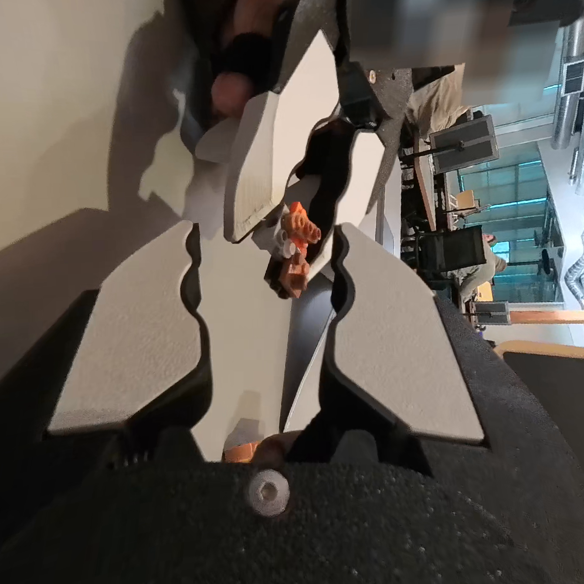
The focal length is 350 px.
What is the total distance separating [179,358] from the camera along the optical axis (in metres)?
0.075

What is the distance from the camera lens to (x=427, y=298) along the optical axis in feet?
0.315

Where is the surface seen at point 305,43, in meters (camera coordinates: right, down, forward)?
(0.005, -0.098, 0.127)

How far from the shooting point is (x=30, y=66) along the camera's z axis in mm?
126

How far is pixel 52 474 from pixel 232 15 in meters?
0.234

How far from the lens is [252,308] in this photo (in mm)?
266

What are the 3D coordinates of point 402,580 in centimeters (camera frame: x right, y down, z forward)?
(1.3, 3.4, 4.9)

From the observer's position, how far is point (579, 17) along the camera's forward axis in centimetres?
12.7

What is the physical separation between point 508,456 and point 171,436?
0.057 meters

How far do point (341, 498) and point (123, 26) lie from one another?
0.224 meters

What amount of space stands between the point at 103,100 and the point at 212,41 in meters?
0.096

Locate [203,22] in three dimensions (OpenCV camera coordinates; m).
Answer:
(-0.056, -0.171, 0.198)

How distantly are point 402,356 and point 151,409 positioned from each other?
0.052 m

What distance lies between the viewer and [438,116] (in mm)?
2126

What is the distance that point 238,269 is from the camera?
0.251 meters

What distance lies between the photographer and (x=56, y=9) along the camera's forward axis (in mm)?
134

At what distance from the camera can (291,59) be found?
12.2cm
